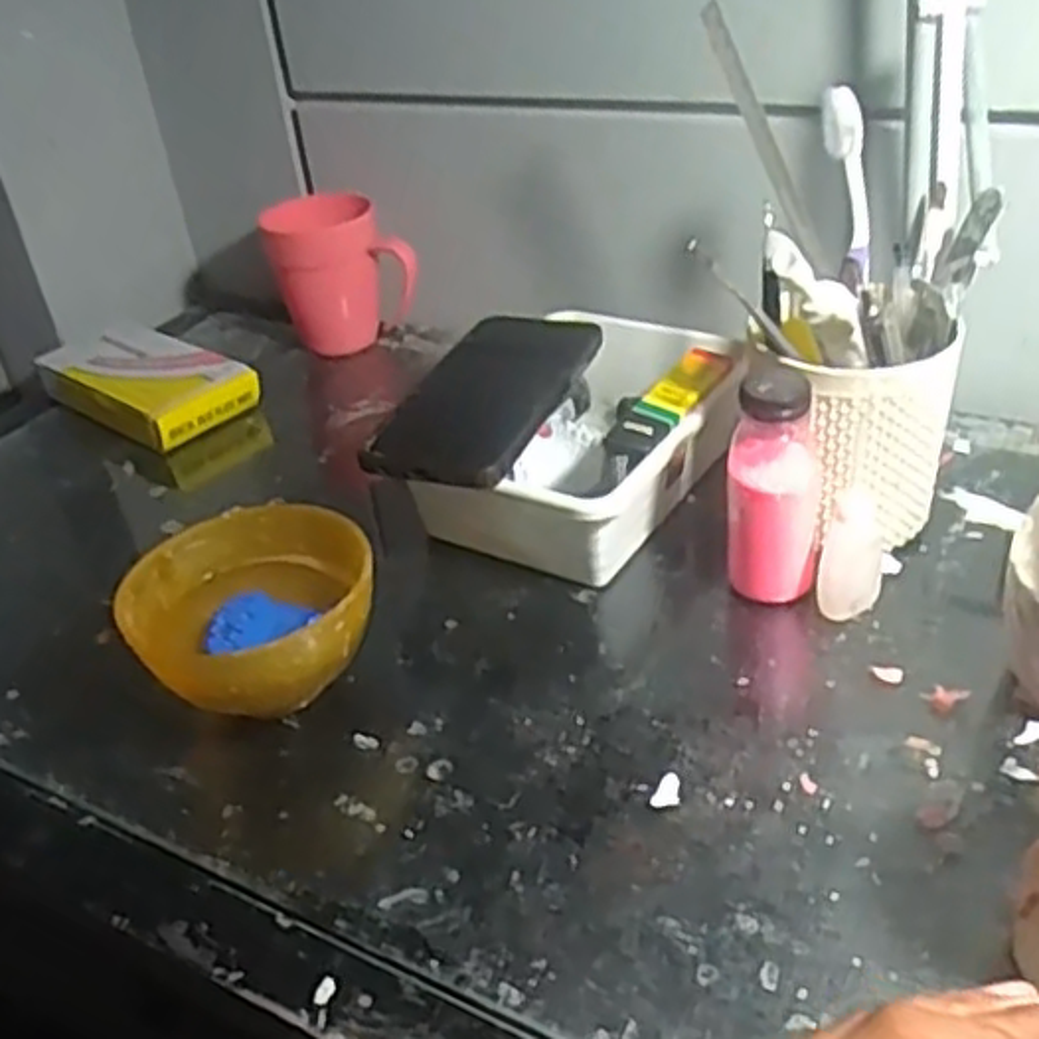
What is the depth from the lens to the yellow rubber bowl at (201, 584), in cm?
50.6
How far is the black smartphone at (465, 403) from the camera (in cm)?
59.9
